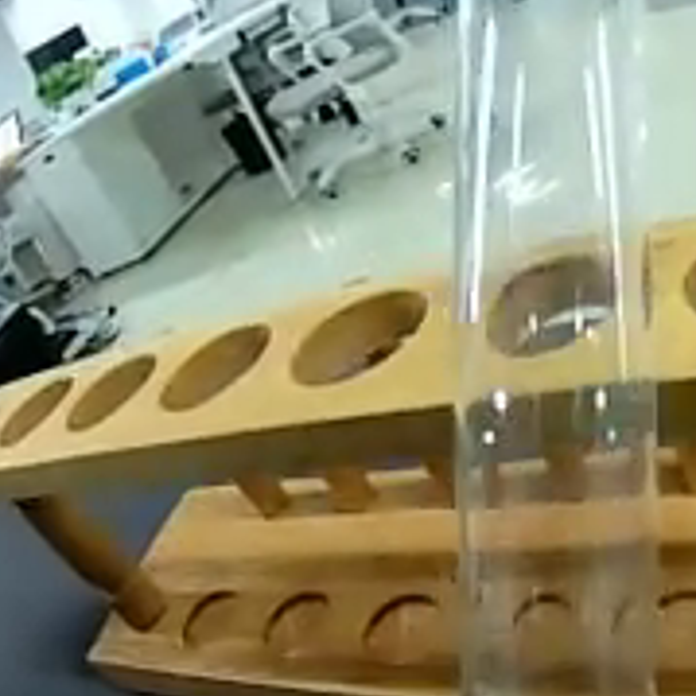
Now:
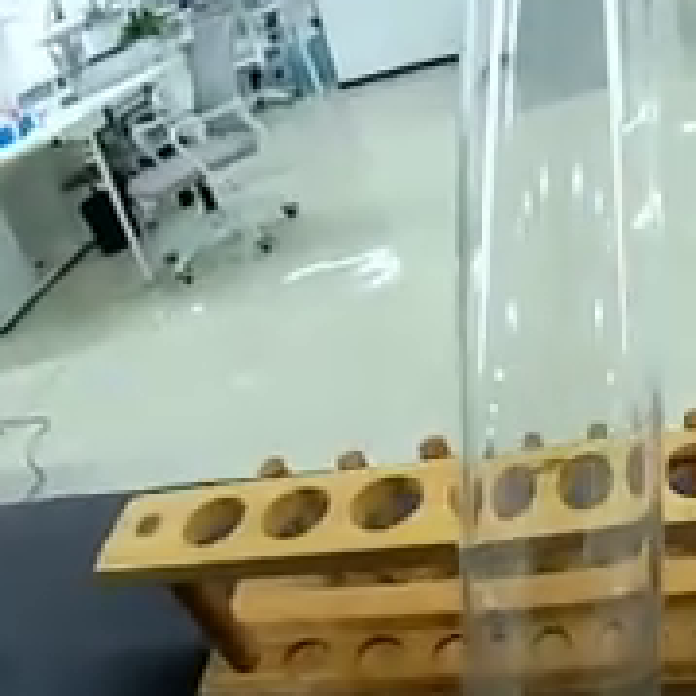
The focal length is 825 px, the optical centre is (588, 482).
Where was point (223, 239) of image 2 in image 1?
[369, 153]
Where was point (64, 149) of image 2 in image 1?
[197, 74]
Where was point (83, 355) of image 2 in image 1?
[226, 276]
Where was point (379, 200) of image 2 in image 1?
hidden
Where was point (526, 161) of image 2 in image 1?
moved
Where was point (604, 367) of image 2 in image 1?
moved
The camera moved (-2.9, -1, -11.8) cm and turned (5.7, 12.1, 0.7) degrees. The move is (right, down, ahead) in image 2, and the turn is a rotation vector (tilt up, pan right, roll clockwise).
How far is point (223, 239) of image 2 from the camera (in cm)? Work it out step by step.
Match in image 1: (369, 153)
Lens distortion: too large to triangulate
Depth ≈ 290.4 cm
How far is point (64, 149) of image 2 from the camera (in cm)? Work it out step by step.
Match in image 1: (197, 74)
Lens distortion: too large to triangulate
Depth ≈ 310.8 cm
